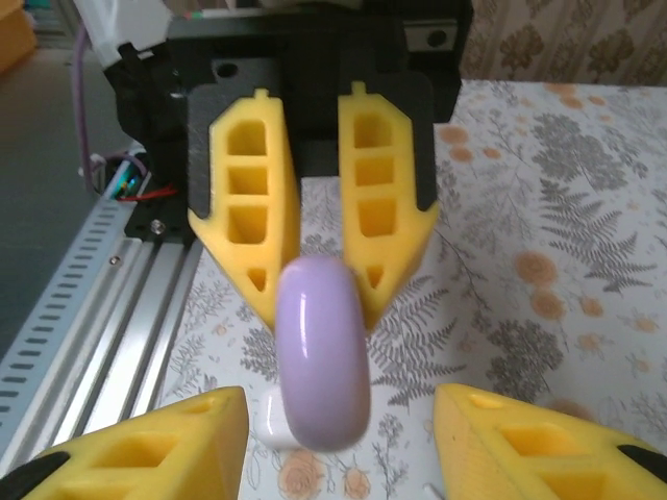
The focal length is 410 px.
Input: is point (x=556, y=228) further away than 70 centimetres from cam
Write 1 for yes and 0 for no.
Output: 0
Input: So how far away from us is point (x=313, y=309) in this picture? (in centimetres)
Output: 8.9 centimetres
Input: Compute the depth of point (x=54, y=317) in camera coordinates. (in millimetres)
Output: 346 millimetres
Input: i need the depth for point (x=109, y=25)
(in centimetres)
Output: 31.0 centimetres
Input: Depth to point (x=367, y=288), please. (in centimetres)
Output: 10.3 centimetres
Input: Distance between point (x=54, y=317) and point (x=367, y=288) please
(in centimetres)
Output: 35.1 centimetres
